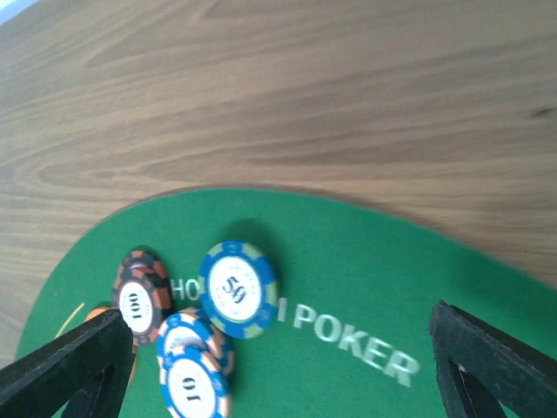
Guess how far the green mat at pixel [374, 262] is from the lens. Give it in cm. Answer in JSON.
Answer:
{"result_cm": 12.1}
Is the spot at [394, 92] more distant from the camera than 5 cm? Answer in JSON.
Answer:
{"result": true}
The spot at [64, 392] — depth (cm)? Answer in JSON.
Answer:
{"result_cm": 6.7}
